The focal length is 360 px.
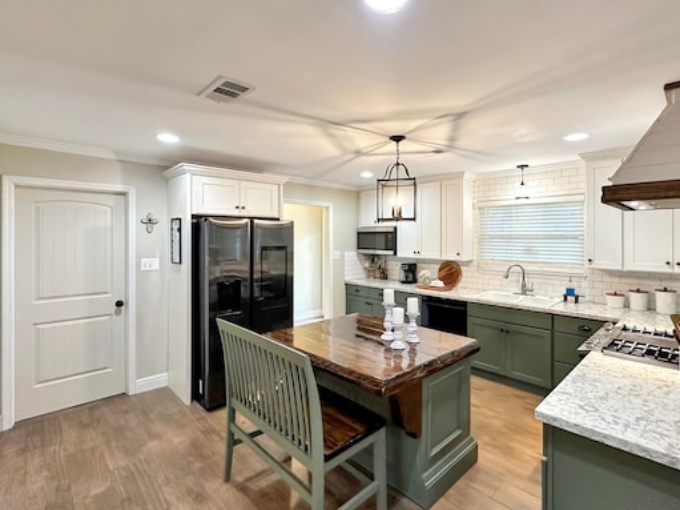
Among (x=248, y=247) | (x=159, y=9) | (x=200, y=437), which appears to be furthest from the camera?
(x=248, y=247)

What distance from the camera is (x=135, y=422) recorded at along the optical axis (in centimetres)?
326

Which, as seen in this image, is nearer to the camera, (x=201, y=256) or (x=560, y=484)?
(x=560, y=484)

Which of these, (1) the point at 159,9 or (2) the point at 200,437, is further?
(2) the point at 200,437

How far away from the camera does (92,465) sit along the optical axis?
2.68 metres

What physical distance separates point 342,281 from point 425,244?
58.4 inches

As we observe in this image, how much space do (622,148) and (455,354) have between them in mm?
2534

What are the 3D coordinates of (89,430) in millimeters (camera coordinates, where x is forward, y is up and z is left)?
(3149, -1425, 2033)

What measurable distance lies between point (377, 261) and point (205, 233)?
10.2ft

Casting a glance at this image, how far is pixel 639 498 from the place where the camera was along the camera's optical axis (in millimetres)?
1281

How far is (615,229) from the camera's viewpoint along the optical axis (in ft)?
10.7

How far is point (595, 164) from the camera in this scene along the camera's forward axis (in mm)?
3311

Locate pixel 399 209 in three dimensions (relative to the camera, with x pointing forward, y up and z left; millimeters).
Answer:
(2926, 377, -498)

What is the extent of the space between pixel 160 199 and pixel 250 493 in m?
2.85

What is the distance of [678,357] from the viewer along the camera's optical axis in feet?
6.40

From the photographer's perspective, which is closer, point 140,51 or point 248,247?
point 140,51

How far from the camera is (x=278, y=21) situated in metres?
1.35

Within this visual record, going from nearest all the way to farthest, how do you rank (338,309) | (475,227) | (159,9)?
(159,9)
(475,227)
(338,309)

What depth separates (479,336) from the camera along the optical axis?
396 cm

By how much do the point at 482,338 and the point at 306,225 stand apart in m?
3.58

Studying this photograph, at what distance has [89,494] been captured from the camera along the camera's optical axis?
2.39m

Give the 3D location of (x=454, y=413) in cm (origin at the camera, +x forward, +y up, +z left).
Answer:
(239, -103, -76)

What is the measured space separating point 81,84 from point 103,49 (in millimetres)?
524
